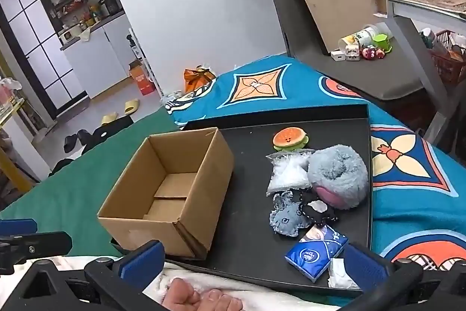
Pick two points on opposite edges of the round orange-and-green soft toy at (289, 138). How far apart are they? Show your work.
True size: about 6.4 cm
Edges: (272, 143), (307, 135)
Apparent size = sqrt((307 - 272)^2 + (143 - 135)^2) = 36 px
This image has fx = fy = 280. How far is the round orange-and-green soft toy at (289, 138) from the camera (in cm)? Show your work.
Distance from the camera = focal length * true size / apparent size = 280 * 6.4 / 36 = 49.8 cm
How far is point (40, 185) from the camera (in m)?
0.792
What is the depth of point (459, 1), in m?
0.318
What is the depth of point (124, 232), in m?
0.371
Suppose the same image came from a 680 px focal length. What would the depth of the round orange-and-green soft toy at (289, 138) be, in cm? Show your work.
Distance from the camera = focal length * true size / apparent size = 680 * 6.4 / 36 = 120.9 cm
